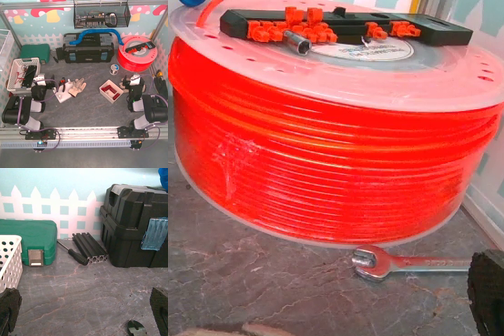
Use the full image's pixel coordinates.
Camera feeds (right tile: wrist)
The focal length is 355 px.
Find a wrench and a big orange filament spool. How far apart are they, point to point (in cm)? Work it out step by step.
Wrench: at (400, 260), depth ~ 25.4 cm
Big orange filament spool: at (336, 153), depth ~ 22.0 cm
Gap across the image ~ 9.3 cm
Depth gap = 25.4 - 22.0 = 3.4 cm
Straight-line distance = sqrt(gap across the image**2 + depth gap**2) = sqrt(9.3**2 + 3.4**2) = 9.9 cm
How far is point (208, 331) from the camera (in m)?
0.18
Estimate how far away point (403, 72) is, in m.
0.26
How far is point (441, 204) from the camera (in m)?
0.28
